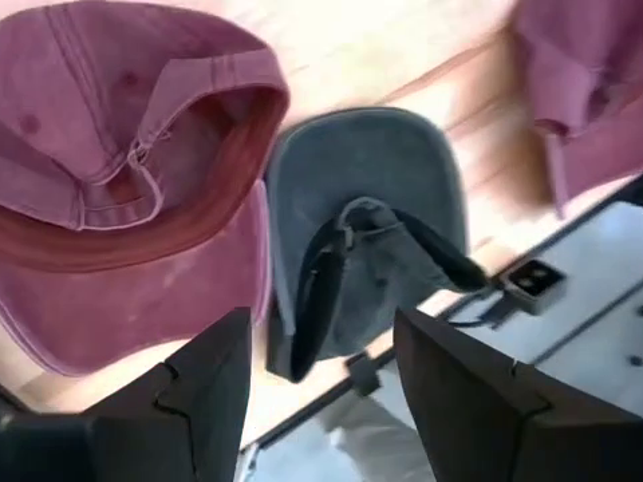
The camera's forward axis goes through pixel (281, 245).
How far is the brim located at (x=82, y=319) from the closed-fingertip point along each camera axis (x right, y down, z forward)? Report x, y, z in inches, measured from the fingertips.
-5.2, 1.0, 6.1

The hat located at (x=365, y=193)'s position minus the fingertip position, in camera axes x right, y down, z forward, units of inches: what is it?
2.1, -2.3, 8.6

